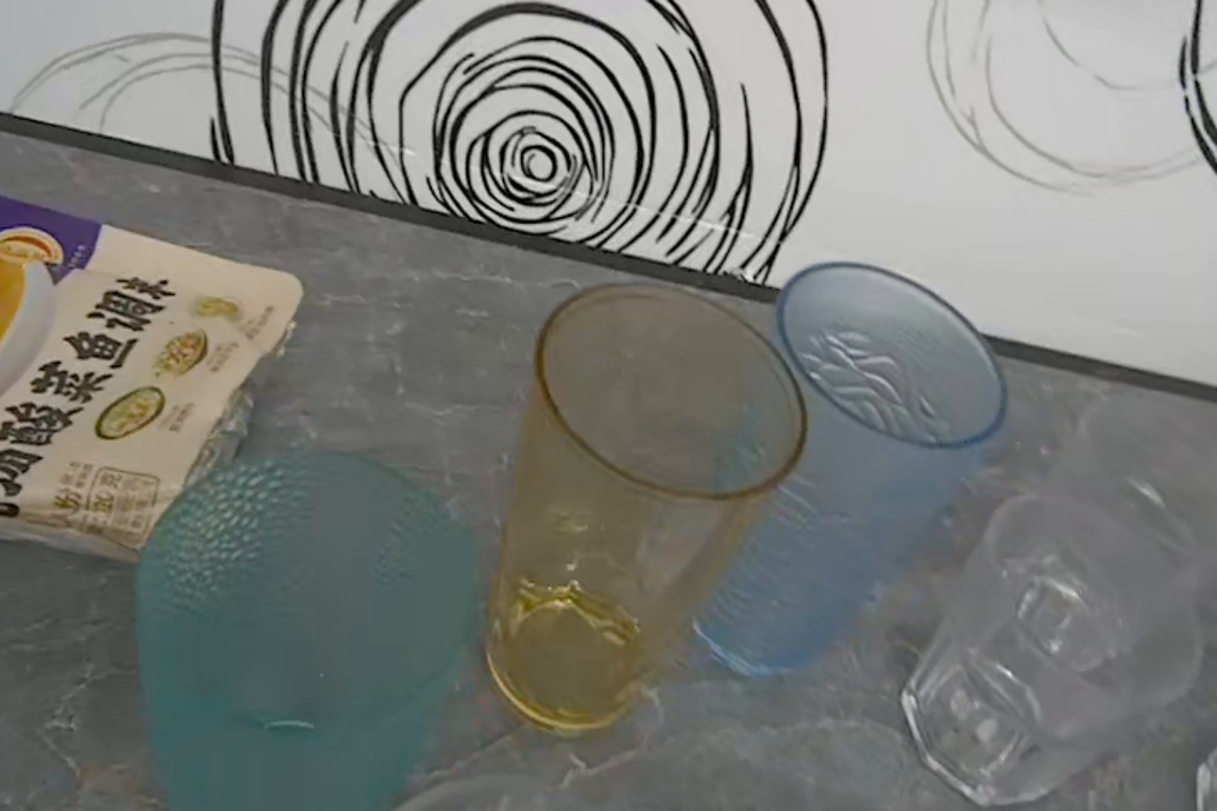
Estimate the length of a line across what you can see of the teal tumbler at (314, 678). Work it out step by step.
Real size ≈ 7.0 cm
Edges: (142, 678), (454, 678)
Size in pixels = 454 - 142 = 312 px
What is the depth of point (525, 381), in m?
0.511
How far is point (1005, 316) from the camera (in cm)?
68.4
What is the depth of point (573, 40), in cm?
56.5
